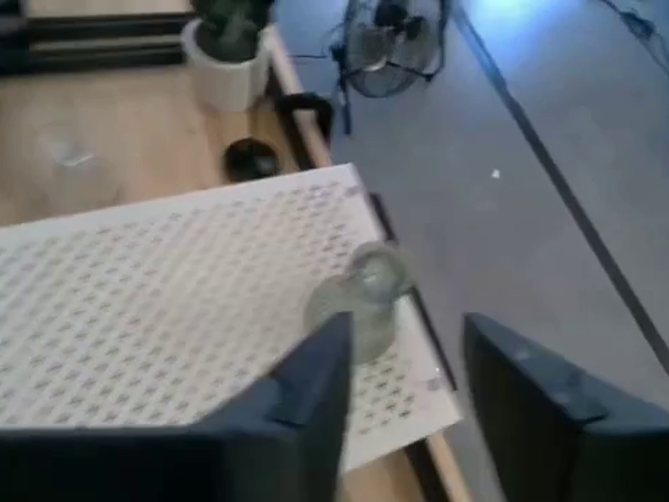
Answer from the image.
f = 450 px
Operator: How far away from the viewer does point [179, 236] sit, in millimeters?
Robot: approximately 342 mm
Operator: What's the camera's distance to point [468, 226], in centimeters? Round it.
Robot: approximately 161 cm
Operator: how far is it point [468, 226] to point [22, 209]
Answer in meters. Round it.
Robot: approximately 1.39 m
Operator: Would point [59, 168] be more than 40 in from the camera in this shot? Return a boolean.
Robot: false
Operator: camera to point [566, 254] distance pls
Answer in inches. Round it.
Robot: approximately 64 in
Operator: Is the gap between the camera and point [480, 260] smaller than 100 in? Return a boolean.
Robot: true
